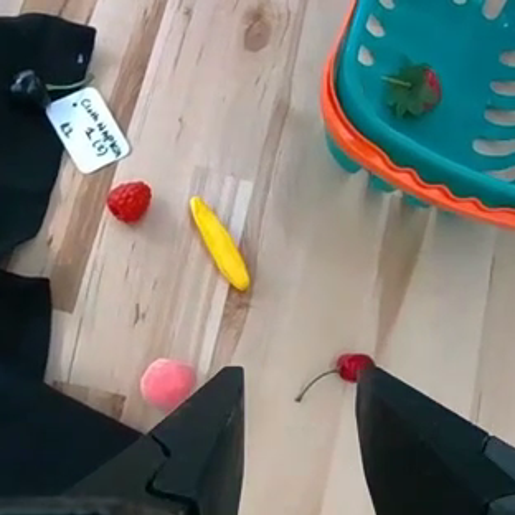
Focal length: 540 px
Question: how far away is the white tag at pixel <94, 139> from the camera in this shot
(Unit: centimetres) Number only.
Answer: 34.0

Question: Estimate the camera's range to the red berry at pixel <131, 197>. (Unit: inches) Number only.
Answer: 12.8

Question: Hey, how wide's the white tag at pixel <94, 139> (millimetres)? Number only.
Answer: 36

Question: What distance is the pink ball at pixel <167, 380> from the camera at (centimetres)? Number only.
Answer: 31.0

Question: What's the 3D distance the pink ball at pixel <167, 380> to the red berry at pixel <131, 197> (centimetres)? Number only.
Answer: 11.3

